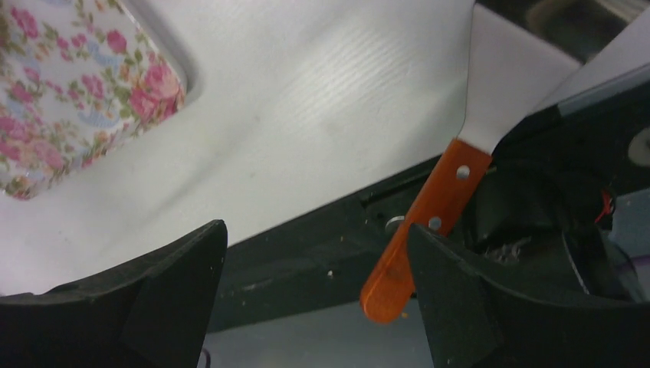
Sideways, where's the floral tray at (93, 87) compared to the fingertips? left: 17.3 centimeters
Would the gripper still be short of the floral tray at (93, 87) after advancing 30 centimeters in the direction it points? no
